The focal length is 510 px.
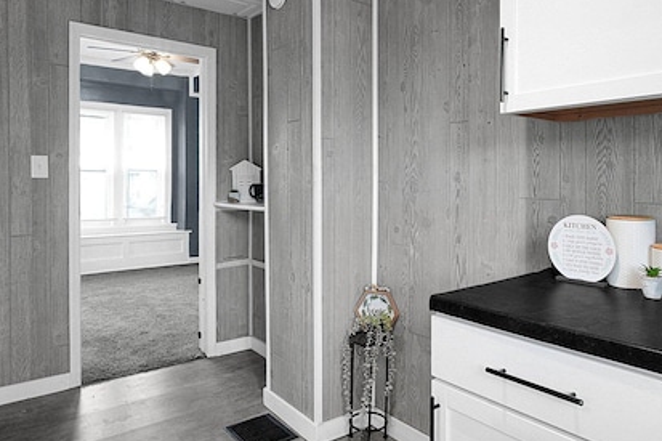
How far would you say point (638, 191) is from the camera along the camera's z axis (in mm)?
1542

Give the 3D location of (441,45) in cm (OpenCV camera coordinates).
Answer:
(50, -80, 223)

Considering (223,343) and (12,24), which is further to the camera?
(223,343)

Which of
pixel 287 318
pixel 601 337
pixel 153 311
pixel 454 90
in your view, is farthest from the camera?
pixel 153 311

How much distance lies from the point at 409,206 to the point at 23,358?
7.99ft

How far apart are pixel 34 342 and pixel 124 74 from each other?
4762mm

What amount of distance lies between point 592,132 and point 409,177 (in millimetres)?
953

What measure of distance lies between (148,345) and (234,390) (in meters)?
1.21

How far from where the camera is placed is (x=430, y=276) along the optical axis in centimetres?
239

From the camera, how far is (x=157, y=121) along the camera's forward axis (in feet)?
24.6

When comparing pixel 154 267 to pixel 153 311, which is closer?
pixel 153 311

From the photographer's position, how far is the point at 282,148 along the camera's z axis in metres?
2.75

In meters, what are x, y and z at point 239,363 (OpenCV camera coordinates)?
(-0.63, 0.98, 3.71)

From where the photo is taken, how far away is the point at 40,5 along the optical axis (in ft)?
10.0

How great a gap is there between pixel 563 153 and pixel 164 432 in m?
2.34

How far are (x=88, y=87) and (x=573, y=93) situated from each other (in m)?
6.89

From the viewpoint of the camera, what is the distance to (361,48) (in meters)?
2.55

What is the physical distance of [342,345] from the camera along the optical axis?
263cm

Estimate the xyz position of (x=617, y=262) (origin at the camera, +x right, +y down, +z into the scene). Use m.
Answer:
(0.85, 0.12, 1.47)

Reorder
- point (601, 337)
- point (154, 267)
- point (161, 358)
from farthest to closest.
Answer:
1. point (154, 267)
2. point (161, 358)
3. point (601, 337)

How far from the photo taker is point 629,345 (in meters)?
0.99

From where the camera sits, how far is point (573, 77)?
1.33 m

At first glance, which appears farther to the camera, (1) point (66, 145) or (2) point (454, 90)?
(1) point (66, 145)
